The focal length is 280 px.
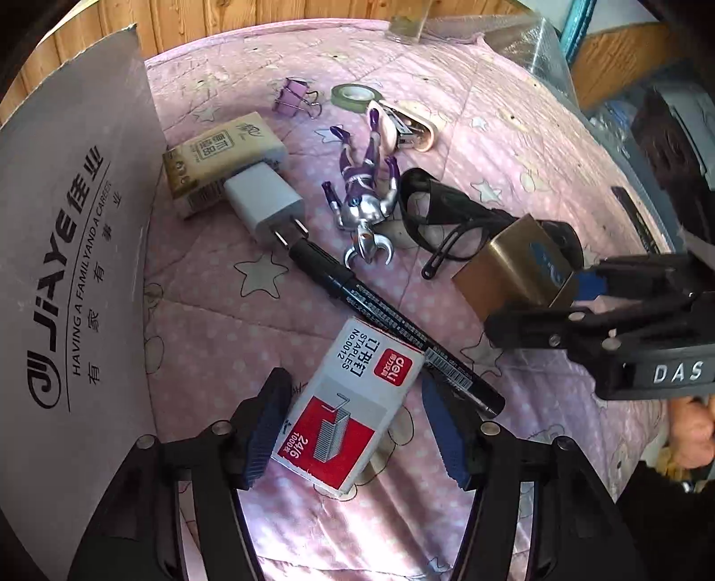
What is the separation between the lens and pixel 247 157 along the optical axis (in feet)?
0.444

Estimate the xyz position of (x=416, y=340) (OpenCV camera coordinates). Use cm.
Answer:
(2.8, 1.8, 12.5)

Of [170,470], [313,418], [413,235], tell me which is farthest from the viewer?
[413,235]

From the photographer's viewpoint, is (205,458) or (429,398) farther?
(429,398)

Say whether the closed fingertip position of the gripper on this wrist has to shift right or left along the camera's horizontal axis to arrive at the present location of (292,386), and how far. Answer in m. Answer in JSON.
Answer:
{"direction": "left", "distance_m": 0.029}

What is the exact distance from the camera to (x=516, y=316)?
0.354 ft

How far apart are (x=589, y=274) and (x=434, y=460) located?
138 mm

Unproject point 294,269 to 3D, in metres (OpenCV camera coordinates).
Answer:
(-0.033, -0.017, 0.139)

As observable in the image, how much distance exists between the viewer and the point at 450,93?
25.1 cm

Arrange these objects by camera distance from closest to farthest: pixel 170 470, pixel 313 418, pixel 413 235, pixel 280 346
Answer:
pixel 170 470 < pixel 313 418 < pixel 280 346 < pixel 413 235

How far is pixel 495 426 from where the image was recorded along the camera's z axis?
0.239ft

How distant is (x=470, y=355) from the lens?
13.8 cm

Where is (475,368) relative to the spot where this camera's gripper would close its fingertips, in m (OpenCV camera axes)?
(0.064, 0.001, 0.005)

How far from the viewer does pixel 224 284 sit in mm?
130

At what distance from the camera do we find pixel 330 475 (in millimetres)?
94

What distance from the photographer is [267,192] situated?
5.23 inches

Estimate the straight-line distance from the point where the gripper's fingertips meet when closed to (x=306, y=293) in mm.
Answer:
47

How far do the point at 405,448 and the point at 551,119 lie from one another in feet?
1.785

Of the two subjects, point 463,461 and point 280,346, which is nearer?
point 463,461

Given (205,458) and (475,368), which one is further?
(475,368)

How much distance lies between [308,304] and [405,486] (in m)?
0.102

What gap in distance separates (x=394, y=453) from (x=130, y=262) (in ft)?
0.533

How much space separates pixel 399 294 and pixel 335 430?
76 mm

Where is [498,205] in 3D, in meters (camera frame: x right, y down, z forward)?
(0.109, -0.075, 0.182)

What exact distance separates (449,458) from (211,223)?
16.6cm

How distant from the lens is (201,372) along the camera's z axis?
0.114 metres

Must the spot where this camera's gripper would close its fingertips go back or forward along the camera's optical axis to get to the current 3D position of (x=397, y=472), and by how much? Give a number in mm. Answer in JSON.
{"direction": "back", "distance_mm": 19}
